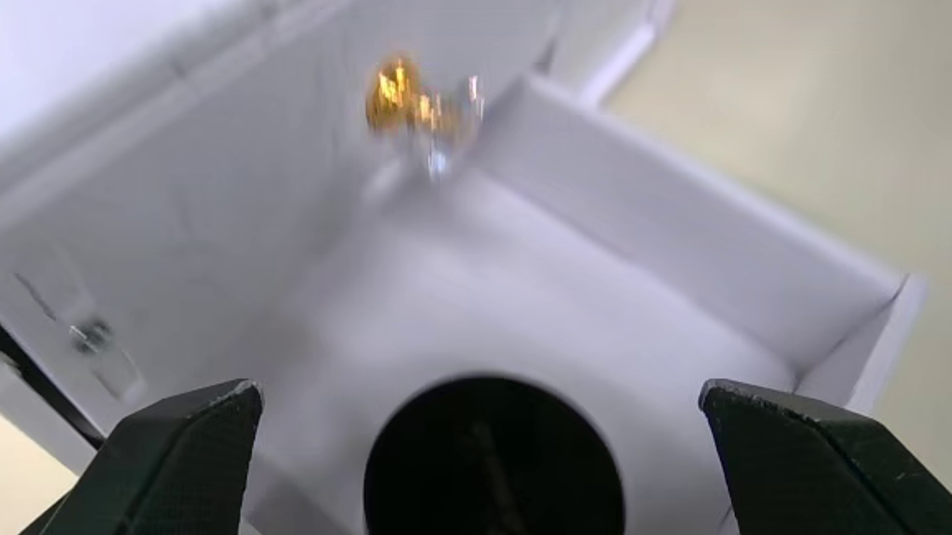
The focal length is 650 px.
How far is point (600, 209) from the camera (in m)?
0.192
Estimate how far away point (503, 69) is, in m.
0.159
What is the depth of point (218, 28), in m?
0.083
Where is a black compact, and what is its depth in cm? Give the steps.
Location: (491, 501)
Endpoints: (364, 503), (623, 503)
Size in the image = 623 - 364 = 259 px
True size ≈ 4.9 cm
Depth = focal length · true size / size in the image = 650 · 4.9 / 259 = 12.3 cm
